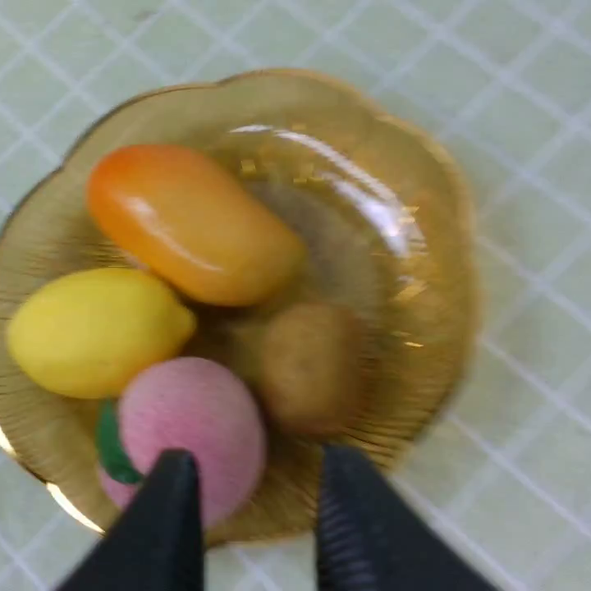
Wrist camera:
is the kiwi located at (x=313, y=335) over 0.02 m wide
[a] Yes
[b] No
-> a
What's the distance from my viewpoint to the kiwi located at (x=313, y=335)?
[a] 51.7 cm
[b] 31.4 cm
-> b
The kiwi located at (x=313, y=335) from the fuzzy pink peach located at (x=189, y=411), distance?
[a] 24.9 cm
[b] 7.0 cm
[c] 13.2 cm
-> b
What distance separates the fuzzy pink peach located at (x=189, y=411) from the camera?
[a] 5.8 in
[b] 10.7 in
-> b
